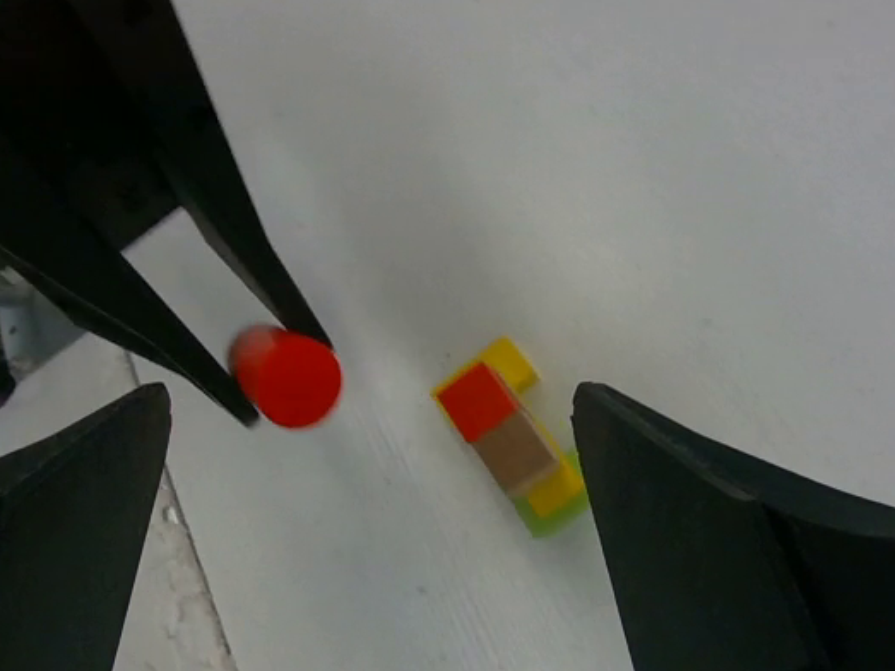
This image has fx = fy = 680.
With respect to the fingers, the green block near column 541, row 526 is located on the right.
Laterally, the red-orange block near column 476, row 397 lies away from the gripper tips by 1.6 inches right.
Along the tool axis, the green block near column 541, row 526 sits beyond the tool tip by 1.5 inches.
Depth-wise, along the approach, the red-orange block near column 476, row 397 lies in front of the fingers by 2.6 inches.
